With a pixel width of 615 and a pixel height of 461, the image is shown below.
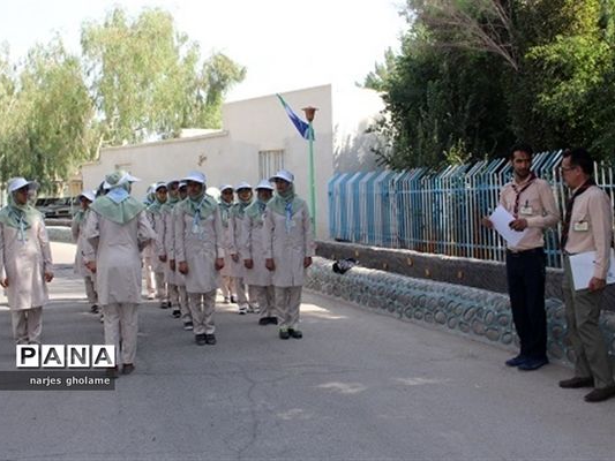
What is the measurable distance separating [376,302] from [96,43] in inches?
1420

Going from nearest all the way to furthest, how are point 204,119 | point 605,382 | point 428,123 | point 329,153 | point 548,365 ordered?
point 605,382 < point 548,365 < point 428,123 < point 329,153 < point 204,119

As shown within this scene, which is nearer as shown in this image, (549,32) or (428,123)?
(549,32)

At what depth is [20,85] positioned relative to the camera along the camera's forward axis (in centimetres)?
5006

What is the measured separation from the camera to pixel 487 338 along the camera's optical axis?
348 inches

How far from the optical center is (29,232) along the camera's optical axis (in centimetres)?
880

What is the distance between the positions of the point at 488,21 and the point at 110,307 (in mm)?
10577

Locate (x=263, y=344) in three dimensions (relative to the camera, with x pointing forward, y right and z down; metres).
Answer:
(9.27, -0.50, 1.30)

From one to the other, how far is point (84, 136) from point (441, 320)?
3816cm

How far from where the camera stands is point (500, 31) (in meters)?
16.0

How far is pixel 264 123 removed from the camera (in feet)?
83.0

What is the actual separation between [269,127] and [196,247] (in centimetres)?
1607

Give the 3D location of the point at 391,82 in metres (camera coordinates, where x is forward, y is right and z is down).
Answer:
(20.37, 2.11, -3.72)

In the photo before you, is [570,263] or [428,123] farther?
[428,123]

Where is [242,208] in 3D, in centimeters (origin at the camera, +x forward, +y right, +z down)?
(1196, -95, -33)

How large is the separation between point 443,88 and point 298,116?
5756 mm

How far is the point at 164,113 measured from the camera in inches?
1787

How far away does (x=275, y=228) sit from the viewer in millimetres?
9809

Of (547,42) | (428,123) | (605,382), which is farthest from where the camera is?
(428,123)

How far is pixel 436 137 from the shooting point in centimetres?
1719

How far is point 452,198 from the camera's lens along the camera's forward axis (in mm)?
13495

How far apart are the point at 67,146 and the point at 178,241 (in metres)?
37.8

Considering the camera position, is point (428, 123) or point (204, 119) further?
point (204, 119)
